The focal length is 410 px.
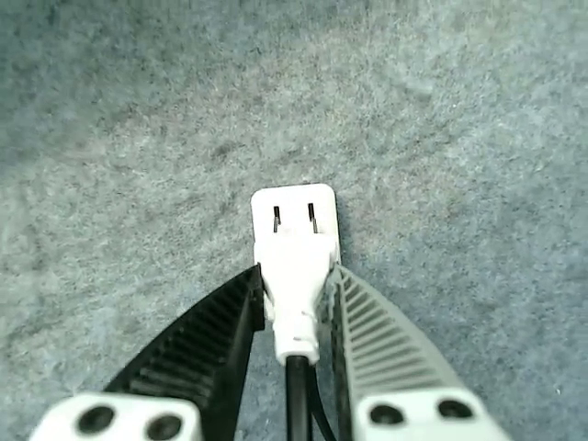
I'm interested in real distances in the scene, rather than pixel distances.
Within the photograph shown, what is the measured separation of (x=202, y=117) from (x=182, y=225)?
0.139ft

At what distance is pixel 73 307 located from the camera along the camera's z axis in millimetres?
162

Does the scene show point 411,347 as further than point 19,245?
No

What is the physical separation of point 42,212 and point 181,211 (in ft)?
0.167

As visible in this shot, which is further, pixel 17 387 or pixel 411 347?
pixel 17 387

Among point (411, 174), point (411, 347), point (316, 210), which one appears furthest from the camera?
point (411, 174)

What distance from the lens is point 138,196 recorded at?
15.9cm

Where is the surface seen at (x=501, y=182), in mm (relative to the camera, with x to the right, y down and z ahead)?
(86, -16, 173)

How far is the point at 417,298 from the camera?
0.572 ft

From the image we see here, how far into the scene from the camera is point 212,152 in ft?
0.524

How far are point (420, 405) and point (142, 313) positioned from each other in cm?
12.2

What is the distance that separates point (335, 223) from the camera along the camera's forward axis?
14.7cm

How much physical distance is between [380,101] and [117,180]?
0.349 feet

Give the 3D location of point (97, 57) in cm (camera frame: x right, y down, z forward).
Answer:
(-7.2, -6.0, 15.3)

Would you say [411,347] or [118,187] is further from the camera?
[118,187]

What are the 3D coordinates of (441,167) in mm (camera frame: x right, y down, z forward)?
(60, -22, 169)

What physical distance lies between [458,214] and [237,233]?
0.091 m

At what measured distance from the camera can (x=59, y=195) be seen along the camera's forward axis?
0.156 metres

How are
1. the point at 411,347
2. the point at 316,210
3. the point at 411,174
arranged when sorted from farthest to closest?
the point at 411,174 → the point at 316,210 → the point at 411,347

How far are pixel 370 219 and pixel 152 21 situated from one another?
0.367 feet

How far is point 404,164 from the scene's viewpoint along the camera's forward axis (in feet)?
0.551

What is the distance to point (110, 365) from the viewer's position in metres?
0.165

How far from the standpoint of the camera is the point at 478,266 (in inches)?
6.92
